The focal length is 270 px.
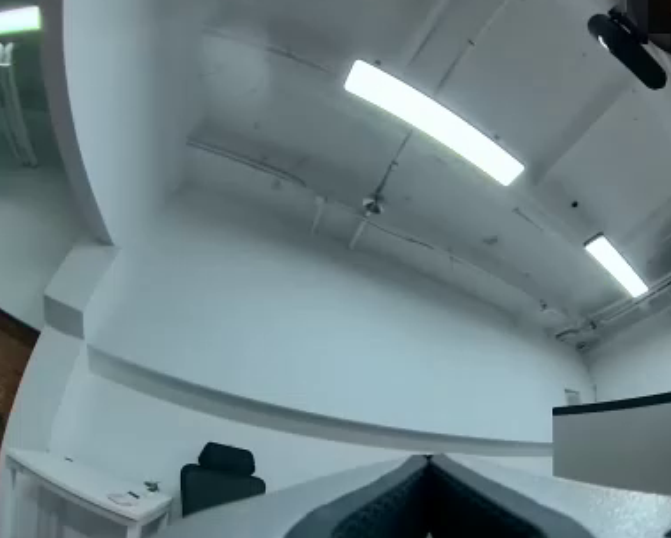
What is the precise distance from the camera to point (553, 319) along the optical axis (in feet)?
9.465

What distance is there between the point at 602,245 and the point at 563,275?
1.180m

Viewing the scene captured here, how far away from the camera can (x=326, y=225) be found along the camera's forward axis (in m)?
2.745

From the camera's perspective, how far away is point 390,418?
186.9cm

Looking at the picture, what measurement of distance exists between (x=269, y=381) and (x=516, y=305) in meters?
3.012

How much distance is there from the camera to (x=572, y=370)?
2.768m

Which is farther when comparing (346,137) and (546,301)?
(546,301)

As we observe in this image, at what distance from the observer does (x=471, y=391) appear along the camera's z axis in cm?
217.2

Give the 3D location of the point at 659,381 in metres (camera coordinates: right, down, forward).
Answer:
(4.376, 1.363, 1.682)

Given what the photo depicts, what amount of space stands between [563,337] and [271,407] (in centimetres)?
412.7

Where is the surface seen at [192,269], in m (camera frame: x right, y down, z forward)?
(-1.174, -0.023, 2.236)

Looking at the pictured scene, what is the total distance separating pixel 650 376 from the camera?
6.038 feet

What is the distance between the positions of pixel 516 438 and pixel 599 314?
2.293 metres

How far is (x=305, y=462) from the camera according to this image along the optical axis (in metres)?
1.665

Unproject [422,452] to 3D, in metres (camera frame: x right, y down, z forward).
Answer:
(0.665, 1.570, 1.856)

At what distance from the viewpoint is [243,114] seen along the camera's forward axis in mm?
2373

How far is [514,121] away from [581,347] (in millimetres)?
3933

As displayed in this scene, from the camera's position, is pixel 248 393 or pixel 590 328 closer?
pixel 248 393

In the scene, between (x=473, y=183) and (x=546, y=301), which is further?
(x=546, y=301)

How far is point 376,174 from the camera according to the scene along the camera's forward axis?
2493 millimetres

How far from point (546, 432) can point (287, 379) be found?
9.631 ft
